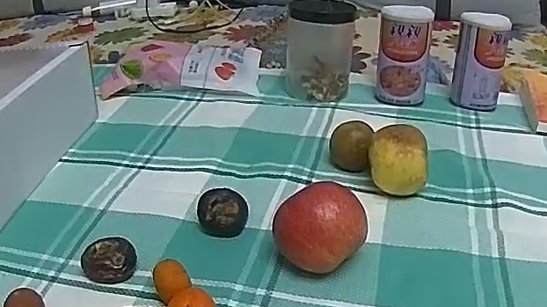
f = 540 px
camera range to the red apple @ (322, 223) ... 373 mm
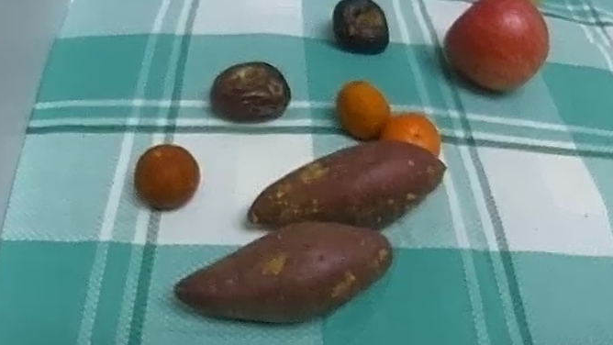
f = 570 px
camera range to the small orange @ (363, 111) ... 295 mm
